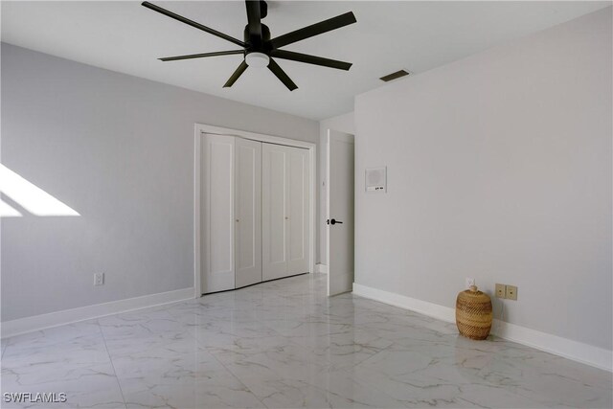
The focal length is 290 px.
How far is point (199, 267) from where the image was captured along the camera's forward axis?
3.54m

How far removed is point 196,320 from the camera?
9.35 ft

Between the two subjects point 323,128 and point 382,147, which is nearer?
point 382,147

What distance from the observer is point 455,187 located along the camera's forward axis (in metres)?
2.80

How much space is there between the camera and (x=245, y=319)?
9.43 feet

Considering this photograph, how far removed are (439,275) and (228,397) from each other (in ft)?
7.19

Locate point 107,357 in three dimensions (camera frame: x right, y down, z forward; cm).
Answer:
(-145, 112, 214)

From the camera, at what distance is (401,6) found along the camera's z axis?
2.00 metres

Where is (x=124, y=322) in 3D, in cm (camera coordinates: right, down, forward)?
(-174, 112, 279)

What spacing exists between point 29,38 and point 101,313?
2.52 metres

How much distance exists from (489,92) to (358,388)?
8.53 feet

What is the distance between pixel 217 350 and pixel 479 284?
90.9 inches

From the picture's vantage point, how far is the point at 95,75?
9.51 feet

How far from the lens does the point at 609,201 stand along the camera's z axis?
2.02 metres

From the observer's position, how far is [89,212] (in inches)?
113

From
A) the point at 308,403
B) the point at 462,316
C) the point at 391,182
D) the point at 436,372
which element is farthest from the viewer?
the point at 391,182

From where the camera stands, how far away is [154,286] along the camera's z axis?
3240 mm

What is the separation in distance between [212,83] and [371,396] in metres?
3.30

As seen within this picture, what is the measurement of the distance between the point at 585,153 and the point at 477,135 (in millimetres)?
759

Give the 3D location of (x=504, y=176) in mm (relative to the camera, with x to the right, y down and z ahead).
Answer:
(1690, -237, 2502)

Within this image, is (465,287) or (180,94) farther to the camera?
(180,94)

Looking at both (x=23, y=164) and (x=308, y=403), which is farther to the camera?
(x=23, y=164)

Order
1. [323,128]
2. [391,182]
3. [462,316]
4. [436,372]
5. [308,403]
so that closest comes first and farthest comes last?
[308,403] → [436,372] → [462,316] → [391,182] → [323,128]
